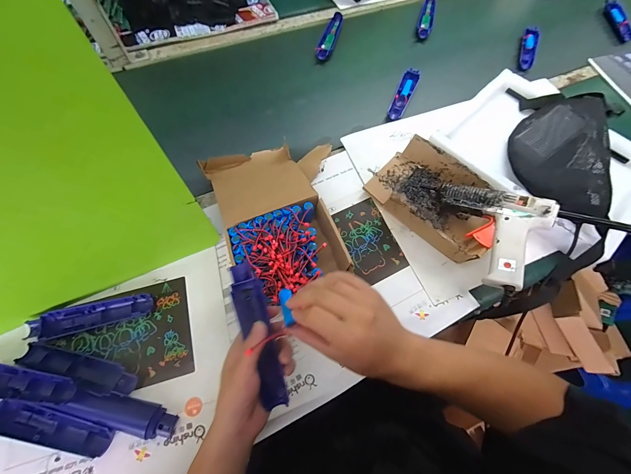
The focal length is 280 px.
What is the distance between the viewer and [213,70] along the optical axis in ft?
1.935

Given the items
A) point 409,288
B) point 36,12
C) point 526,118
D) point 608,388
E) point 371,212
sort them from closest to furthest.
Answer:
point 36,12
point 409,288
point 371,212
point 526,118
point 608,388

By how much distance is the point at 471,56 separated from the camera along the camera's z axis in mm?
696

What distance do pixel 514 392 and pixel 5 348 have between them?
62.8 cm

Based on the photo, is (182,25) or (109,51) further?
(182,25)

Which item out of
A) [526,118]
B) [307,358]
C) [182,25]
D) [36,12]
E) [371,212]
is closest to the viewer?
[36,12]

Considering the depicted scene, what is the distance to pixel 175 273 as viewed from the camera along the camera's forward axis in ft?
1.459

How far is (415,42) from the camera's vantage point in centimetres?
71.2

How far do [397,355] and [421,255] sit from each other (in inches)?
9.81

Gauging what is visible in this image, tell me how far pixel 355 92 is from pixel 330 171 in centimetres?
26.7

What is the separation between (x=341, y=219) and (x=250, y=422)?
1.076 feet

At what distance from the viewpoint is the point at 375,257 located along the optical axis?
0.474 metres

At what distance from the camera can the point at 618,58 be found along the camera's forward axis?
2.243 feet

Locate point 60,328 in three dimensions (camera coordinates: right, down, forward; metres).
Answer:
(-0.356, 0.128, 0.390)

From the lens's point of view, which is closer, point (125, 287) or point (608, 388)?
point (125, 287)

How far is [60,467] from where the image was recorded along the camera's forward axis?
33.2 cm

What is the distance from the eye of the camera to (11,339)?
0.387 metres

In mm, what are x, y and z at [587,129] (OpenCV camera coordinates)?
(511, -203, 520)

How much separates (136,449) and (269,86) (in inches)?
26.33

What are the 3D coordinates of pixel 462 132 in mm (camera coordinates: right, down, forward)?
(295, -209, 555)

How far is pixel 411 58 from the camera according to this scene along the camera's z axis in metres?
0.686

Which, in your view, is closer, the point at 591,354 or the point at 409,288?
the point at 409,288

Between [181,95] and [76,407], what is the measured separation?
21.34 inches
